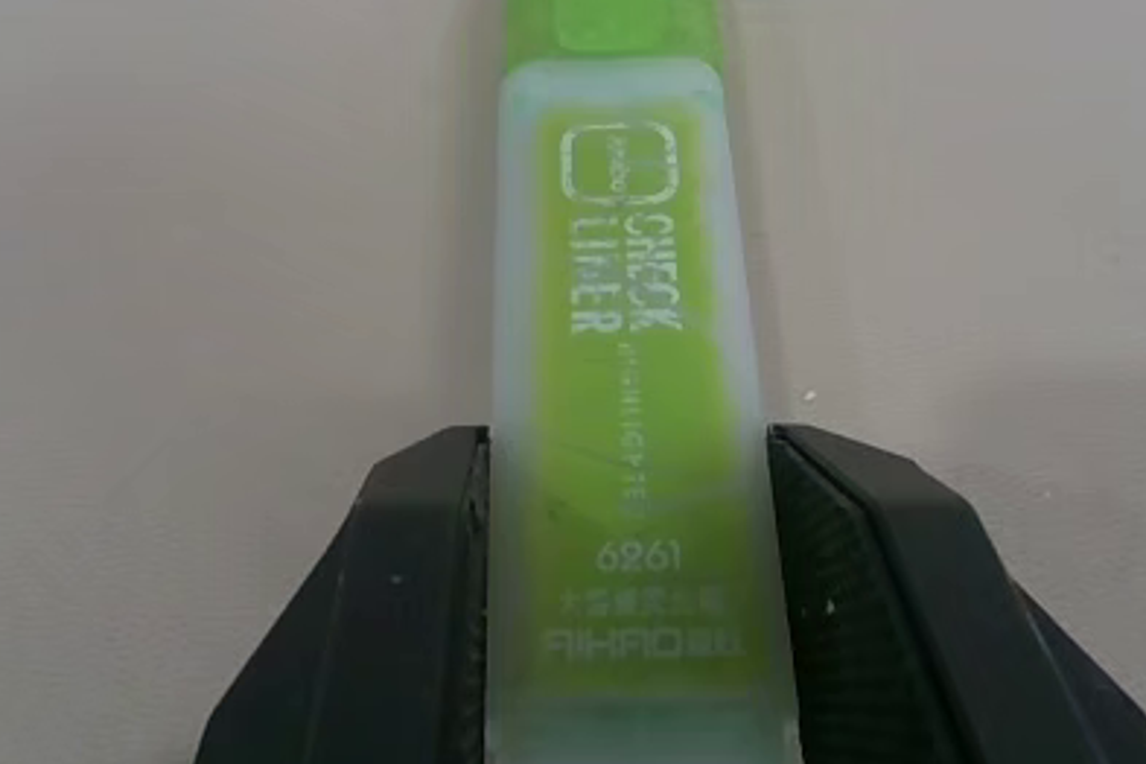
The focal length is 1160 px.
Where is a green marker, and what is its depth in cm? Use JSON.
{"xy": [625, 403], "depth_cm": 9.9}
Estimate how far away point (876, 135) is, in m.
0.130
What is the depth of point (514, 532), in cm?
9.4
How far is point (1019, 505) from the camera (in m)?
0.107
